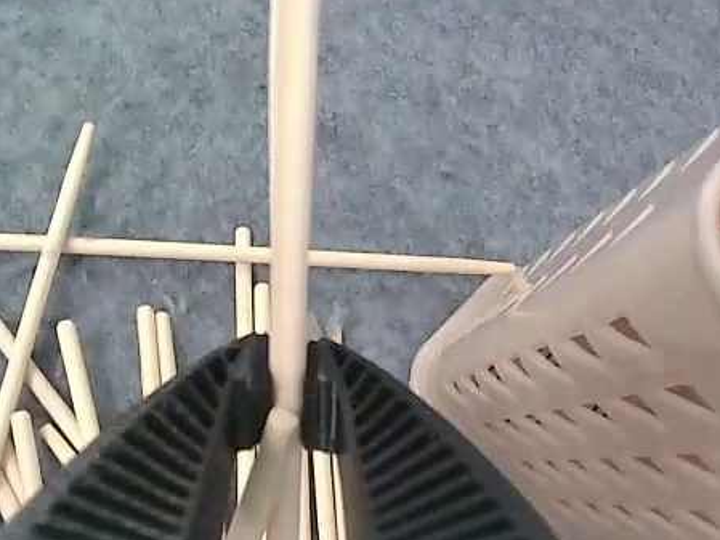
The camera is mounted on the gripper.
| the basket wall at <667, 386> depth estimate | 0.134 m |
| depth to the surface at <10, 294> | 0.234 m |
| the surface at <544, 71> distance from lens | 0.306 m |
| depth at the surface at <600, 58> | 0.315 m |
